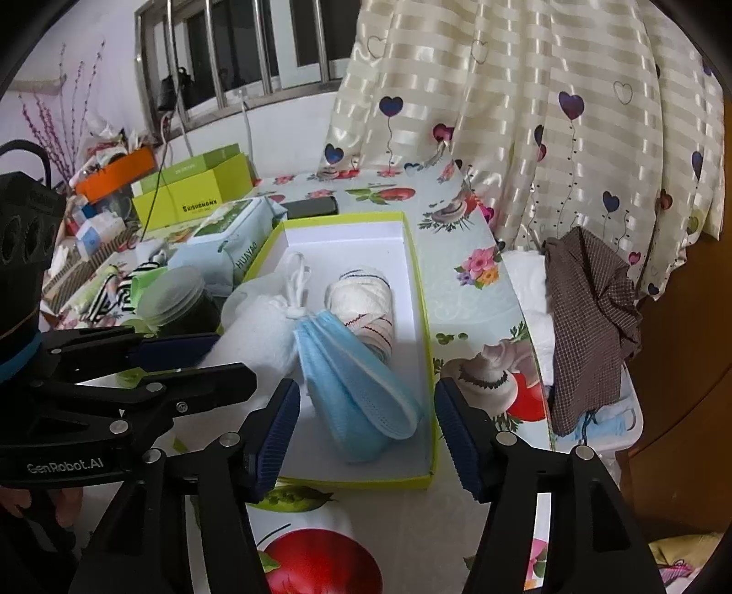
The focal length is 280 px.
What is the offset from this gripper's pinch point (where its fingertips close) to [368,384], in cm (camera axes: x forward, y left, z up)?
(0.5, -0.1, 0.1)

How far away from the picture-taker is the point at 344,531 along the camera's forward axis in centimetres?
12.0

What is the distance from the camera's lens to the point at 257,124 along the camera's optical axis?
0.52 meters

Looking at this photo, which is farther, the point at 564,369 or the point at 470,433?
the point at 564,369

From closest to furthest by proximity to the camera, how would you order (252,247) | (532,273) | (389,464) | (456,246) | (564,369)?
1. (389,464)
2. (252,247)
3. (456,246)
4. (564,369)
5. (532,273)

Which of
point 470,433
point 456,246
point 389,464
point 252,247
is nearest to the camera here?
point 470,433

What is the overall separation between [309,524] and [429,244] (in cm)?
30.1

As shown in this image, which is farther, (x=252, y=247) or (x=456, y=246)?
(x=456, y=246)

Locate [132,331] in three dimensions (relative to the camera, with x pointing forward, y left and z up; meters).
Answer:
(0.130, 0.144, -0.013)

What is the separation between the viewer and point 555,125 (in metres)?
0.39

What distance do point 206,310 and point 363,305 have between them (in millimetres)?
141

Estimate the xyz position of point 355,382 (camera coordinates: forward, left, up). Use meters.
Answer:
(0.134, 0.005, -0.035)

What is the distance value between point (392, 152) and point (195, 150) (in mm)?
531

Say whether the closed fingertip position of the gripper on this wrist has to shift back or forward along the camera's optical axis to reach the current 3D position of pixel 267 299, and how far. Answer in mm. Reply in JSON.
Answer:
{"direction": "forward", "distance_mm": 30}

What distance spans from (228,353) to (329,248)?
0.696 ft

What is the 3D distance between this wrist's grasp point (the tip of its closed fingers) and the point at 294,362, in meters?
0.05

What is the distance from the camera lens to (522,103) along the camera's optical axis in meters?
0.35

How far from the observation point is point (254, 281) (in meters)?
0.20

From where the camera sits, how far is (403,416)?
13.3 cm

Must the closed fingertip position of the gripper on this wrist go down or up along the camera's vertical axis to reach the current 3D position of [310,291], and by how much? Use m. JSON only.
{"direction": "up", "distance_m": 0.056}

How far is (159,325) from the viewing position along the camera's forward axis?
18.2cm

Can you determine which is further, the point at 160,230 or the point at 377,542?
the point at 160,230

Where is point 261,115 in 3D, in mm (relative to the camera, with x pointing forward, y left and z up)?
(504, 240, 453)

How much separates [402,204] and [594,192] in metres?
0.47

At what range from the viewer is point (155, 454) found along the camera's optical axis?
0.06 meters

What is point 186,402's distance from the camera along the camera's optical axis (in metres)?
0.09

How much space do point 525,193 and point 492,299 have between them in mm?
387
